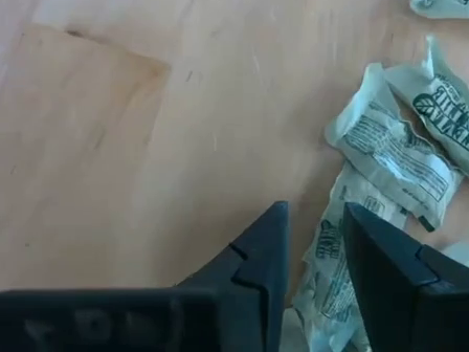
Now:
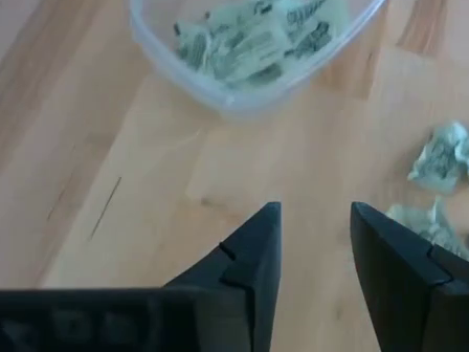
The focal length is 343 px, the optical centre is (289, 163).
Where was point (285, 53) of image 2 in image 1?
out of view
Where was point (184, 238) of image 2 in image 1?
[35, 89]
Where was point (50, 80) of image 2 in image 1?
out of view
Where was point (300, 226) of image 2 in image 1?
[242, 74]
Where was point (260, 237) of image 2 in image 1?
on the gripper
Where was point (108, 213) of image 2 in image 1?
out of view
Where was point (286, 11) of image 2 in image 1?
out of view
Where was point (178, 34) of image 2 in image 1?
out of view
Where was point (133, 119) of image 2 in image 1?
out of view
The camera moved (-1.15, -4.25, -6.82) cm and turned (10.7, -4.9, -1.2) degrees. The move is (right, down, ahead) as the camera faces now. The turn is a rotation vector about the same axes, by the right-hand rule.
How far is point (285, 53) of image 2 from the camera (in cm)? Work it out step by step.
Same point in image 1: out of view, so can't triangulate
Depth by eye ≈ 19.9 cm
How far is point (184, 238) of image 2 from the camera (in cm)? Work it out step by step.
Same point in image 1: (35, 89)
Lens distortion: small
Corrected for the turn = (35, 89) rotated by (-10.7, 4.9, 1.2) degrees = (84, 152)
Disparity in x = 84 − 184 = -100 px
Pixels from centre = 84 − 289 = -205 px
Depth = (focal length × move right − pixels from centre × move ahead) / disparity = (343 × (-1.15) − (-205) × (-6.82)) / (-100) = (-394.45 − 1398.1) / (-100) = -1792.55 / (-100) = 17.9 cm
